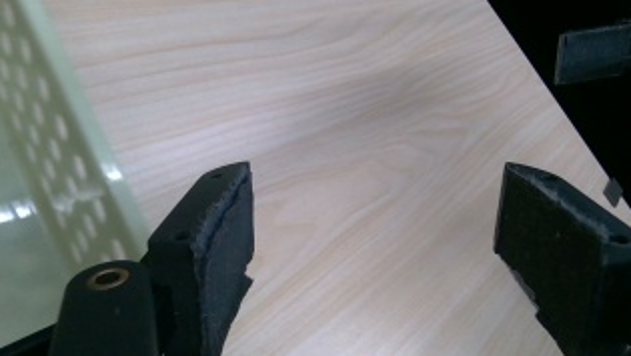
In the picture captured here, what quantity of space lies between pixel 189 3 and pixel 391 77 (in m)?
0.17

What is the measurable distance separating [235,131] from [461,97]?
0.24 m

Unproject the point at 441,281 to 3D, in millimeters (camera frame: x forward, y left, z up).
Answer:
(293, -86, -70)

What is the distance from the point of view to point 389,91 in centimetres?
35.0

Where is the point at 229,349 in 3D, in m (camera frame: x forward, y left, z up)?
(0.207, 0.040, -0.080)

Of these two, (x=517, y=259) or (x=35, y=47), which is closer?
(x=517, y=259)

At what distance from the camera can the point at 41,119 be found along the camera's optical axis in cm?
15.3

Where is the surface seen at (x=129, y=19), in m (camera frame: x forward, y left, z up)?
(0.253, 0.108, 0.093)

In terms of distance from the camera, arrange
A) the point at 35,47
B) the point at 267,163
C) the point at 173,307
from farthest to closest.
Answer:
the point at 267,163 > the point at 35,47 > the point at 173,307

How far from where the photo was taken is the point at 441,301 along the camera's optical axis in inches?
11.26

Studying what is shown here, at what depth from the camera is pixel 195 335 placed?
0.07 m

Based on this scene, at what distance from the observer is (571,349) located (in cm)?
7.1

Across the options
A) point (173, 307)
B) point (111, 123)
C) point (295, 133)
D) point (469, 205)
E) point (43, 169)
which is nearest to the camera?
point (173, 307)

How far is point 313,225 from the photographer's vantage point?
0.849 ft

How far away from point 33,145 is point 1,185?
0.101 feet

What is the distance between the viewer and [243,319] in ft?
0.71

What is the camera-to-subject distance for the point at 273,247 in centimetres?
24.0

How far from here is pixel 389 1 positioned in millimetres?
408

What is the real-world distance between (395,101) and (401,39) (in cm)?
8.0

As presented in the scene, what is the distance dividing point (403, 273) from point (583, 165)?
13.24 inches

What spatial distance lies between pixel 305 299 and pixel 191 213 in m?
0.17

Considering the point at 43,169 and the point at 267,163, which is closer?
the point at 43,169

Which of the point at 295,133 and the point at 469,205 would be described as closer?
the point at 295,133
